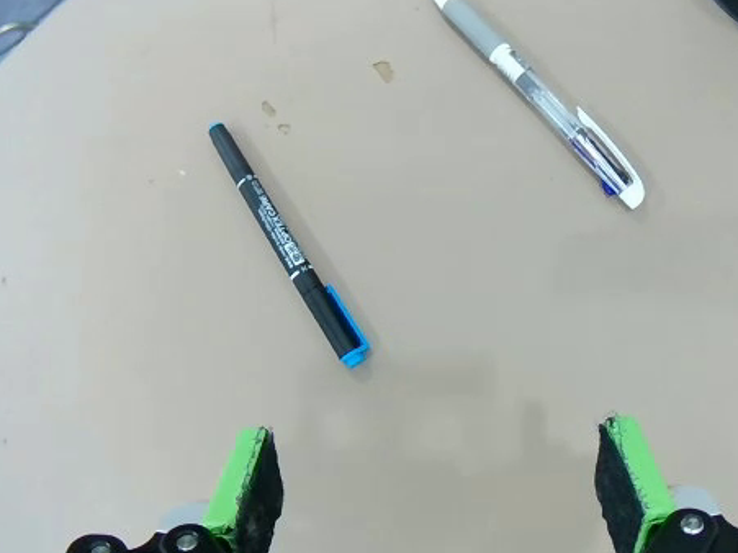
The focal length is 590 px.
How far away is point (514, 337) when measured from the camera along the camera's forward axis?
0.240 metres

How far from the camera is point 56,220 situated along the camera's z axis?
0.994ft

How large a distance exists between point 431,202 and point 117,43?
211mm

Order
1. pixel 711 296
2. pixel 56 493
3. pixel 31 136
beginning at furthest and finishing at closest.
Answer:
pixel 31 136 → pixel 56 493 → pixel 711 296

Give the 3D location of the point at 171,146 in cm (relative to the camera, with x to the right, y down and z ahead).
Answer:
(-10.3, -6.6, 29.1)

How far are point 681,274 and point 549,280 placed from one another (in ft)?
0.191

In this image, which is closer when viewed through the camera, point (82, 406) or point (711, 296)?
point (711, 296)

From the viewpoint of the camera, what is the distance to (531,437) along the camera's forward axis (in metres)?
0.233

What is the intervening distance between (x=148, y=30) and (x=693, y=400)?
33.7 cm

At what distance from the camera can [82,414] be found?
0.285m

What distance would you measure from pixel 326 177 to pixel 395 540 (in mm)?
165

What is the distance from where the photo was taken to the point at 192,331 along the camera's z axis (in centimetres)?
27.5

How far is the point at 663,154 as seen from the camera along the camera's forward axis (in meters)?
0.234

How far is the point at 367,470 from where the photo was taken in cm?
24.7

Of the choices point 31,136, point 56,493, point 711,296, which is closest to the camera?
point 711,296

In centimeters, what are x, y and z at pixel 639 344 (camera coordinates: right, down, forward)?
(11.1, 2.8, 22.8)

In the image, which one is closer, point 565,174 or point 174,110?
point 565,174

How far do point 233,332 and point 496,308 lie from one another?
0.120 meters

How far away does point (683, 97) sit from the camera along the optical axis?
0.770 ft

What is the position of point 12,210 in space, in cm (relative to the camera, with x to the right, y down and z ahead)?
(-21.6, -3.9, 31.3)

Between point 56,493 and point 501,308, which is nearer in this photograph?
point 501,308

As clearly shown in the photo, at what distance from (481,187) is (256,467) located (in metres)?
0.169

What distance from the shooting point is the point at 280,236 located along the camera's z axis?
0.261 meters
